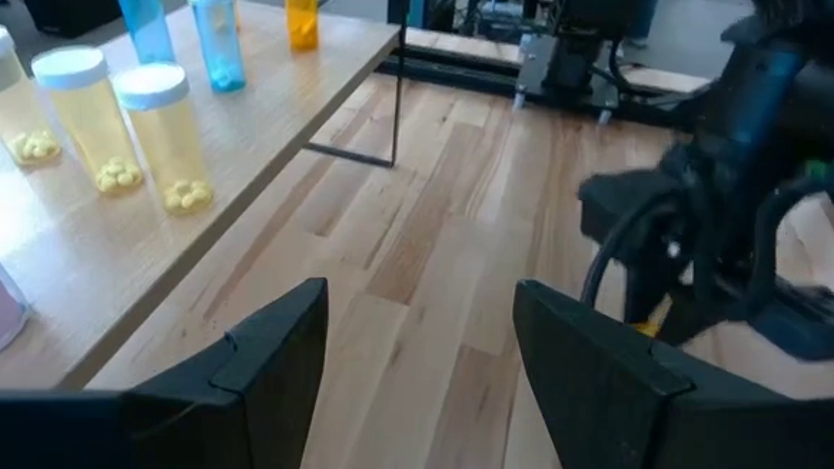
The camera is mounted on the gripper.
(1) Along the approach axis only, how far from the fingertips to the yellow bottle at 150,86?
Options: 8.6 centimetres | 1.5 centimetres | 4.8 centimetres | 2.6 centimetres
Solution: 8.6 centimetres
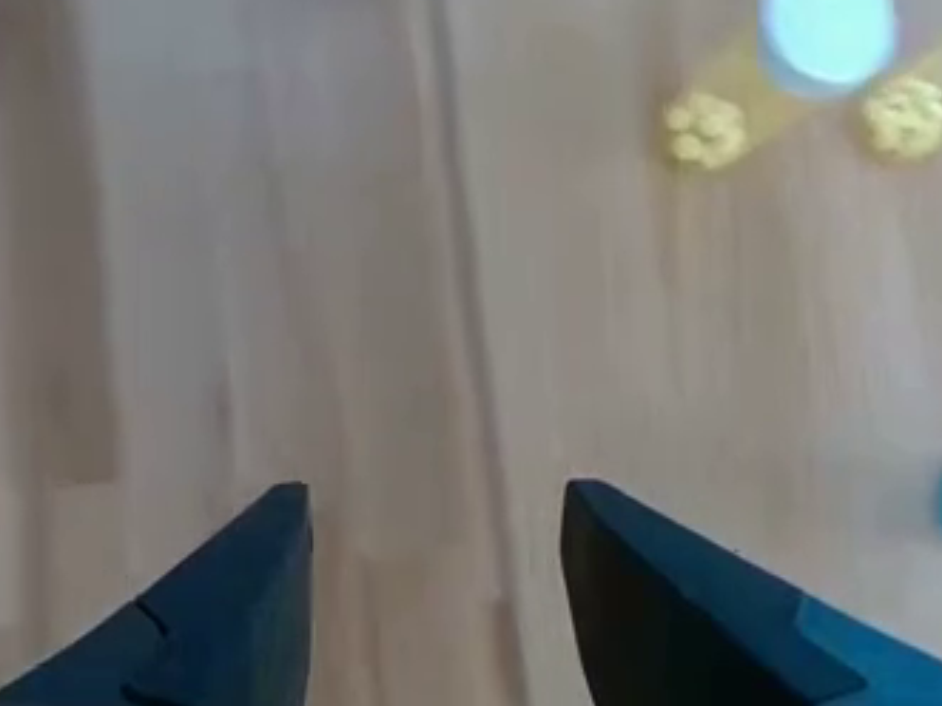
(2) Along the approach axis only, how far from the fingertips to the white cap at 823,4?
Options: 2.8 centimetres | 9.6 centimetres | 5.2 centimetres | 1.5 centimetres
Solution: 9.6 centimetres
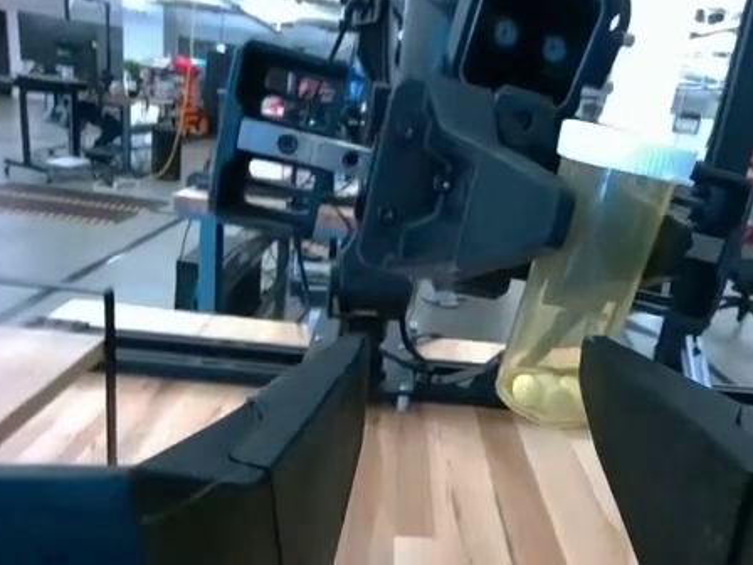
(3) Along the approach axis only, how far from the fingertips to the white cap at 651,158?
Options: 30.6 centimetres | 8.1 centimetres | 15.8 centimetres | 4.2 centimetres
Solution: 4.2 centimetres
